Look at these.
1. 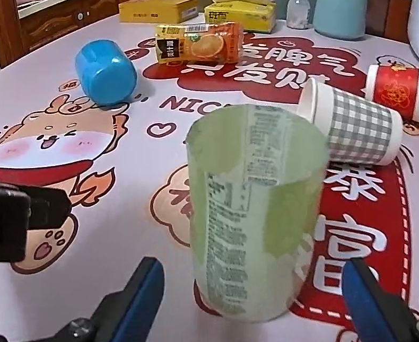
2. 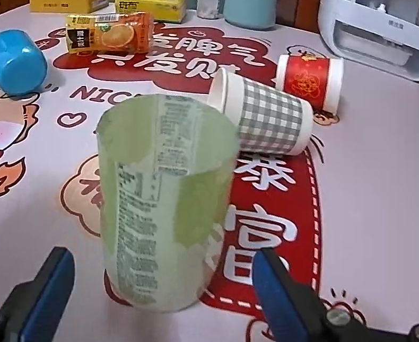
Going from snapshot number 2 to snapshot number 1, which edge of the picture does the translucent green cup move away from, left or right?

left

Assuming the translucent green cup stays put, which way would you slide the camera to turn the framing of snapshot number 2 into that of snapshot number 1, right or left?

left

